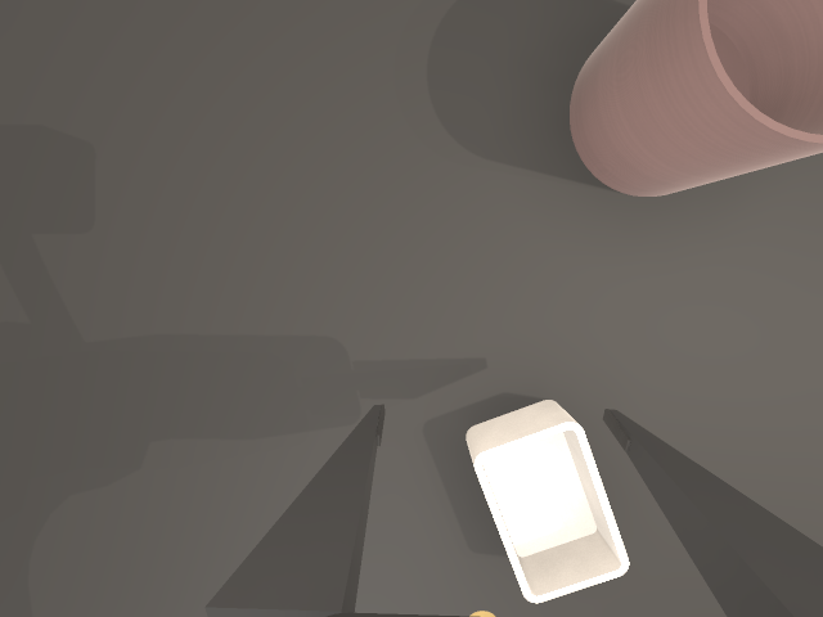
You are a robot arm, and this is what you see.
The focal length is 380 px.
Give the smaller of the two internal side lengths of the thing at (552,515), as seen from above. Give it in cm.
4.3 cm
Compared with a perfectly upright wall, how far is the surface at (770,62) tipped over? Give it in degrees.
0°
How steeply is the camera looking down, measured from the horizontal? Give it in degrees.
83°
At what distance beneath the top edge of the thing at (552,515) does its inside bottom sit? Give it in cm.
2.3 cm
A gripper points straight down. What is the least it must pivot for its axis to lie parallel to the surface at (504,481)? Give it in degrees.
90°
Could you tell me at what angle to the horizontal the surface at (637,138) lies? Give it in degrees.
90°
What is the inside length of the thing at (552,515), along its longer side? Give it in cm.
7.0 cm
